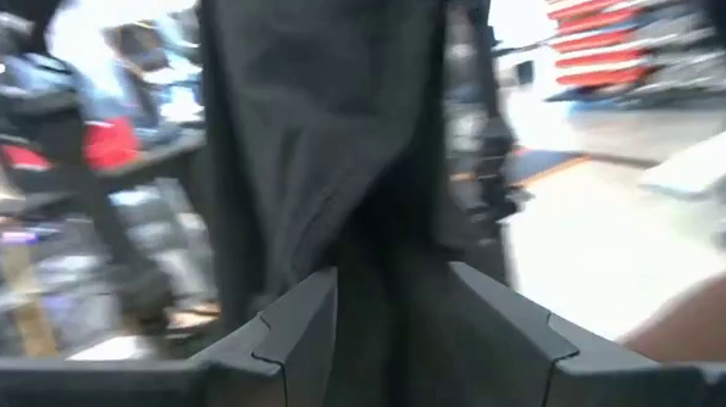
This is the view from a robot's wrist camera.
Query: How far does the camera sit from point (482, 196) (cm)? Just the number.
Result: 71.0
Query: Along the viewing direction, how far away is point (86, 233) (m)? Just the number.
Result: 0.503
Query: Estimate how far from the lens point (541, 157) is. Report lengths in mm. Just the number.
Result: 2943
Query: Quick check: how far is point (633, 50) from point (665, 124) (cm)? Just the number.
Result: 73.6
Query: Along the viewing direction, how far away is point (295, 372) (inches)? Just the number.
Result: 2.4
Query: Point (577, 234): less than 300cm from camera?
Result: yep
